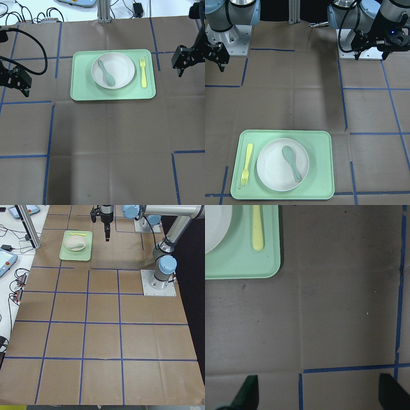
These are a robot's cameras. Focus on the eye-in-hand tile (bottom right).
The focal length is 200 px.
To point the jaws dead-on at the fork at (257,227), how much should they move horizontally and vertically in the gripper frame?
Options: 4 inches to the left, 8 inches up | 4 inches to the right, 8 inches down | 4 inches to the left, 8 inches down | 4 inches to the right, 8 inches up
Answer: 4 inches to the left, 8 inches up
Where's the plate at (208,231) relative to the claw, left or right?
Options: right | left
Answer: left
Should the arm shift up or down, in the image from its camera, to be aimed at the plate at (208,231)?
Options: up | down
Answer: up
